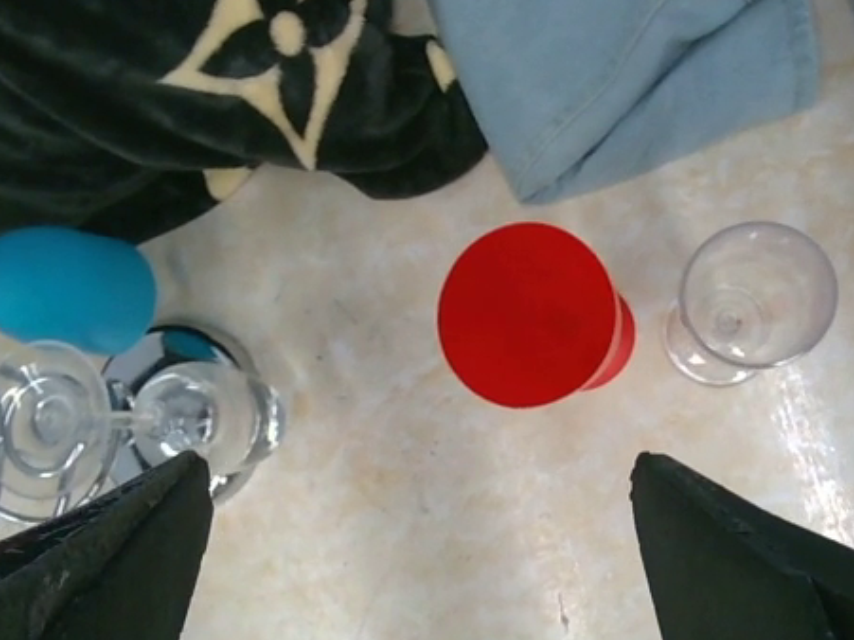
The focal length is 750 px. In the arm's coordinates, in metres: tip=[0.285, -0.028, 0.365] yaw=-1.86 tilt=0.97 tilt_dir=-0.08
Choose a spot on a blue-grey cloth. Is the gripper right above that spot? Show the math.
Blue-grey cloth: at (620, 36)
Where the gripper would land: (589, 429)
Gap right in the image ≈ 0.024 m
Gap up in the image ≈ 0.237 m
Image right, in the arm's axes = (cos(yaw), sin(yaw)) = (cos(-1.86), sin(-1.86)) = (-0.285, -0.958)
Image up, in the arm's axes = (-sin(yaw), cos(yaw)) = (0.958, -0.285)
Move = gap right · image right + gap up · image up = 0.024 · (-0.285, -0.958) + 0.237 · (0.958, -0.285) = (0.220, -0.091) m
Goal = tip + move = (0.285, -0.028) + (0.220, -0.091) = (0.505, -0.119) m
Distance to move = √(0.220² + (-0.091)²) = 0.238 m
Lined up (within 0.02 m)? 0.238 ≥ 0.02, so no
